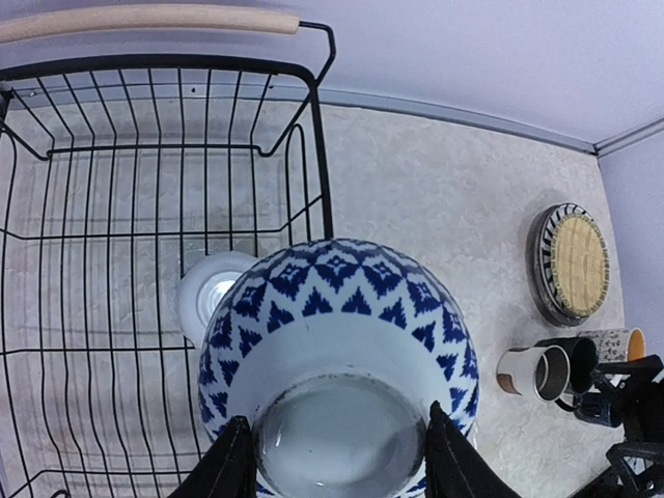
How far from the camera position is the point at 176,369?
34.7cm

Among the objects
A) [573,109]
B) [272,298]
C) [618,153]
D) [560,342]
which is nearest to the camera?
[272,298]

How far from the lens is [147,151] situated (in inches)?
14.77

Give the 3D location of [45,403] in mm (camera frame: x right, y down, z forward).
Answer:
(-312, 166, 287)

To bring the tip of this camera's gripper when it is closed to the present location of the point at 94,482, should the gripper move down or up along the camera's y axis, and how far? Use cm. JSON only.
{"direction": "down", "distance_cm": 20.6}

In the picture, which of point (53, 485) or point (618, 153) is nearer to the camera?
point (53, 485)

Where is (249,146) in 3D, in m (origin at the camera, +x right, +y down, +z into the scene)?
(-0.098, -0.121, 0.412)

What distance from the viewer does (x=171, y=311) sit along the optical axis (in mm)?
357

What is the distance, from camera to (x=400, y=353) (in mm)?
100

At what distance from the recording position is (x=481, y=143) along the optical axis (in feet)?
1.795

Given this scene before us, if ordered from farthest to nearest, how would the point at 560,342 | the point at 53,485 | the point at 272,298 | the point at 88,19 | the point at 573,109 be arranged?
the point at 573,109 > the point at 560,342 > the point at 53,485 > the point at 88,19 > the point at 272,298

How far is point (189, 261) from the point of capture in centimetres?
37.1

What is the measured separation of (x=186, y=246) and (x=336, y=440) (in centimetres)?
33.0

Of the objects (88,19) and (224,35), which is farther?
(224,35)

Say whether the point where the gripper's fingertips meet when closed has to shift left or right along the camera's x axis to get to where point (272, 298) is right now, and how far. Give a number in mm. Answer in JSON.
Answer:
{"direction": "left", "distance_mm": 20}

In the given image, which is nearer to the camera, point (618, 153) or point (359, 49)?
point (359, 49)

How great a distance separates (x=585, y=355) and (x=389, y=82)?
50.2cm

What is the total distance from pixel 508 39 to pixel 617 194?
1.943ft

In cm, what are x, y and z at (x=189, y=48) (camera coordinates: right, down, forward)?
(-16.2, -22.8, 35.0)

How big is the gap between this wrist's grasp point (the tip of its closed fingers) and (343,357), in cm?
2.2

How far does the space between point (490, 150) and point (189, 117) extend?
45.6 centimetres

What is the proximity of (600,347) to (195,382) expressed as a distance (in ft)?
1.990

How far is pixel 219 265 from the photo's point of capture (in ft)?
1.014

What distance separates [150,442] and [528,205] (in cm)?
64.2

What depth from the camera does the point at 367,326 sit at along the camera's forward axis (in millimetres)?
103

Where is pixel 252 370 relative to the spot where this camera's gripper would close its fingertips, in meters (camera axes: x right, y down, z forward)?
(-0.025, -0.016, 0.007)

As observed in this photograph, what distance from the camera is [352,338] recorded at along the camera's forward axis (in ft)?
0.326
